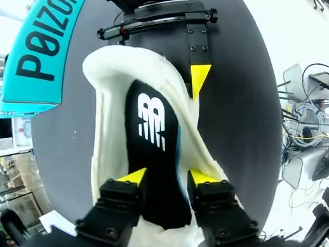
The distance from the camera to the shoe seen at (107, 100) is 10.2 cm.
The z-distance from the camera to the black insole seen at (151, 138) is 13.8 cm.
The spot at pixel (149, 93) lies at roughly 13.4 cm from the camera.
